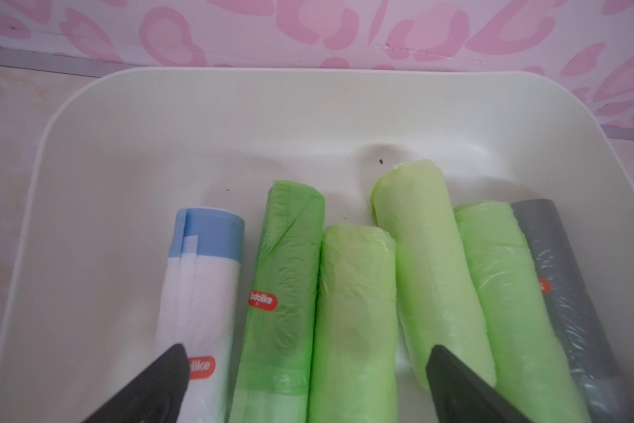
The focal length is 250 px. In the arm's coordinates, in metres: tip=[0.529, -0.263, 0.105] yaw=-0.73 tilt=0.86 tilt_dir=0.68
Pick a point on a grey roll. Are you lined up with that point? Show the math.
Grey roll: pixel (574, 317)
Spot straight below the gripper: (293, 346)
Error right in the picture ≈ 0.197 m
Error up in the picture ≈ 0.012 m
Picture right, in the arm's axes = (cos(yaw), sin(yaw)) = (cos(-0.73), sin(-0.73)) = (0.745, -0.667)
Picture up, in the arm's axes = (-sin(yaw), cos(yaw)) = (0.667, 0.745)
Move = error right × picture right + error up × picture up = 0.197 × (0.745, -0.667) + 0.012 × (0.667, 0.745) = (0.155, -0.122) m
Goal = tip + move = (0.529, -0.263) + (0.155, -0.122) = (0.684, -0.385) m
Length of the move = √(0.155² + (-0.122)²) = 0.197 m
Lined up (within 0.02 m)? 0.197 ≥ 0.02, so no
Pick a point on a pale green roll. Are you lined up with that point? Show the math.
Pale green roll: pixel (440, 311)
Spot straight below the gripper: (293, 346)
Error right in the picture ≈ 0.093 m
Error up in the picture ≈ 0.016 m
Picture right, in the arm's axes = (cos(yaw), sin(yaw)) = (cos(-0.73), sin(-0.73)) = (0.745, -0.667)
Picture up, in the arm's axes = (-sin(yaw), cos(yaw)) = (0.667, 0.745)
Move = error right × picture right + error up × picture up = 0.093 × (0.745, -0.667) + 0.016 × (0.667, 0.745) = (0.080, -0.050) m
Goal = tip + move = (0.529, -0.263) + (0.080, -0.050) = (0.609, -0.313) m
Length of the move = √(0.080² + (-0.050)²) = 0.094 m
Lined up (within 0.02 m)? 0.094 ≥ 0.02, so no
